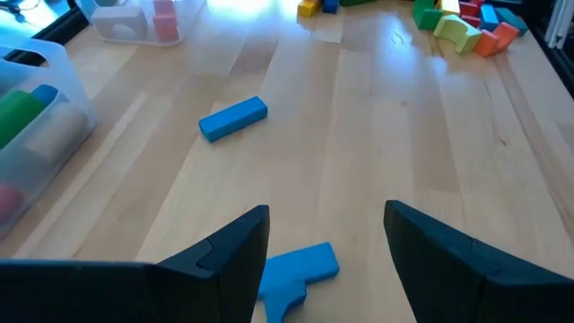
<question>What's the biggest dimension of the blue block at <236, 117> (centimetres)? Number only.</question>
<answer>7.7</answer>
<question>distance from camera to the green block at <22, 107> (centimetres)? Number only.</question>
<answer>25.8</answer>
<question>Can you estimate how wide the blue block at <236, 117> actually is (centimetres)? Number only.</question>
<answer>2.6</answer>
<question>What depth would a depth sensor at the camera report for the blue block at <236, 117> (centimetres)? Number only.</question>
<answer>32.0</answer>
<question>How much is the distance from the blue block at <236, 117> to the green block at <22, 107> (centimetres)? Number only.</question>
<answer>19.1</answer>
